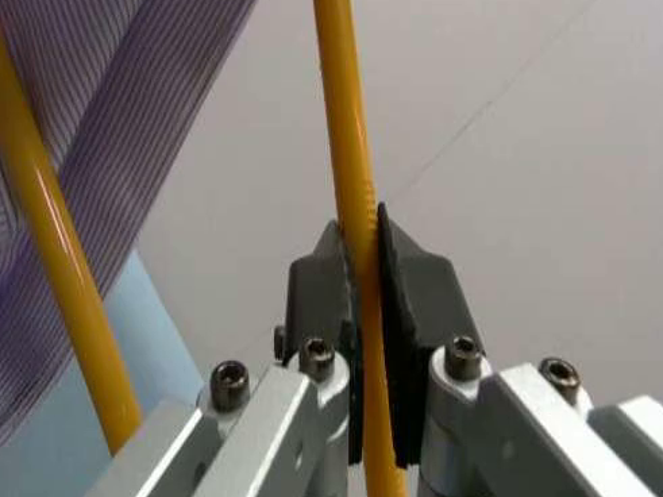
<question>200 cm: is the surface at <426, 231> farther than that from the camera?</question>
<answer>no</answer>
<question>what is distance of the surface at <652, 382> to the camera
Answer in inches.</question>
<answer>around 23.8 in</answer>
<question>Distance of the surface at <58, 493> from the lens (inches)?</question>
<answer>around 18.6 in</answer>
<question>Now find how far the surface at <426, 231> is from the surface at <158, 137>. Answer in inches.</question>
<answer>around 21.1 in</answer>
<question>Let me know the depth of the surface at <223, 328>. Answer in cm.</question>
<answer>around 61.7 cm</answer>
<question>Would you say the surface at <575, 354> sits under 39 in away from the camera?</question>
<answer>yes</answer>
